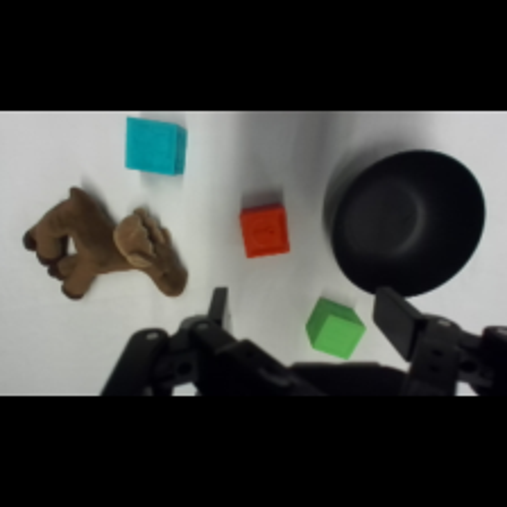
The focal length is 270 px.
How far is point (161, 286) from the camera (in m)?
0.372
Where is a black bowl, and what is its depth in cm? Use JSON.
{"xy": [406, 220], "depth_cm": 38.4}
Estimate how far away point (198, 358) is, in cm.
10.2
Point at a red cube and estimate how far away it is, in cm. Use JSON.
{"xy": [263, 231], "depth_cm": 34.1}
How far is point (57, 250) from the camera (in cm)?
38.2
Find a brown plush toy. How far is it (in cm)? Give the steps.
Pixel: (107, 243)
Edge pixels: (26, 244), (170, 241)
Apparent size = √((170 - 26)² + (244 - 241)²) = 144 px
Actual size ≈ 20.3 cm
Depth = focal length · actual size / apparent size = 270 · 20.3 / 144 = 38.1 cm
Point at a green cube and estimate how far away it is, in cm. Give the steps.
Pixel: (336, 329)
Edge pixels: (309, 317), (357, 341)
Apparent size = √((357 - 309)² + (341 - 317)²) = 54 px
Actual size ≈ 7.5 cm
Depth = focal length · actual size / apparent size = 270 · 7.5 / 54 = 37.5 cm
